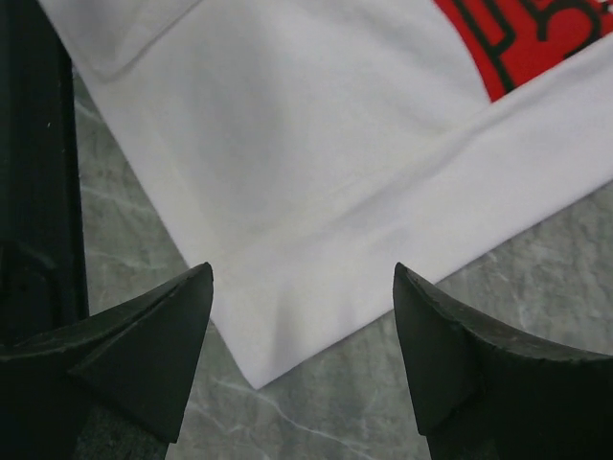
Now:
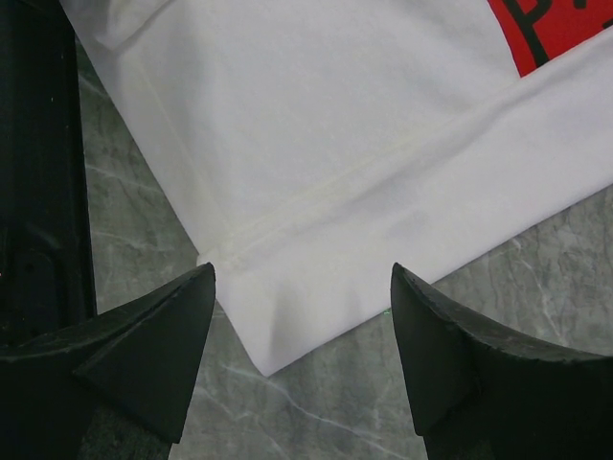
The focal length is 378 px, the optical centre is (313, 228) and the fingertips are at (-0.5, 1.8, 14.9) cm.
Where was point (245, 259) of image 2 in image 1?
[236, 275]
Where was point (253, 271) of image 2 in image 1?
[244, 286]
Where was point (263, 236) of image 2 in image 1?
[254, 252]
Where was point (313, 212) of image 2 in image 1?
[300, 229]
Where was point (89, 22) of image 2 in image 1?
[86, 51]
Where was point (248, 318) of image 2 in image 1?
[239, 332]
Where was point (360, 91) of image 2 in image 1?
[343, 116]
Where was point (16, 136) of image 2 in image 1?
[13, 161]
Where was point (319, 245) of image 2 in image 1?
[307, 261]
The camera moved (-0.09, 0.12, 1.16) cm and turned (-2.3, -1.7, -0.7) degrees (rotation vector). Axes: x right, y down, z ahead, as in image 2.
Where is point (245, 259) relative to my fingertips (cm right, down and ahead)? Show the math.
Match in image 1: (236, 275)
Lens distortion: small
Without the rotation = (236, 275) rotated by (2.3, 1.7, 0.7) degrees = (247, 259)
Disparity in x = 247 − 245 = 2 px, too small to triangulate
Depth ≈ 23.2 cm
Right of the camera = (x − centre x) × depth / focal length = (245 − 313) × 23.2 / 378 = -4.2 cm
Down from the camera = (y − centre y) × depth / focal length = (259 − 228) × 23.2 / 378 = 1.9 cm
Offset = (right, down, depth) − fingertips = (-4.2, 1.9, 23.2) − (-0.5, 1.8, 14.9) = (-3.7, 0.1, 8.3) cm
Is that point where the fingertips would close? no
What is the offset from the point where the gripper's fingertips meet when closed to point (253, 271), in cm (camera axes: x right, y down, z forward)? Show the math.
Match in image 1: (244, 286)
Lens distortion: small
Without the rotation = (244, 286) rotated by (2.3, 1.7, 0.7) degrees = (255, 270)
Disparity in x = 255 − 253 = 2 px, too small to triangulate
Depth ≈ 23.2 cm
Right of the camera = (x − centre x) × depth / focal length = (253 − 313) × 23.2 / 378 = -3.7 cm
Down from the camera = (y − centre y) × depth / focal length = (271 − 228) × 23.2 / 378 = 2.6 cm
Offset = (right, down, depth) − fingertips = (-3.7, 2.6, 23.2) − (-0.5, 1.8, 14.9) = (-3.2, 0.8, 8.3) cm
Is that point where the fingertips would close? no
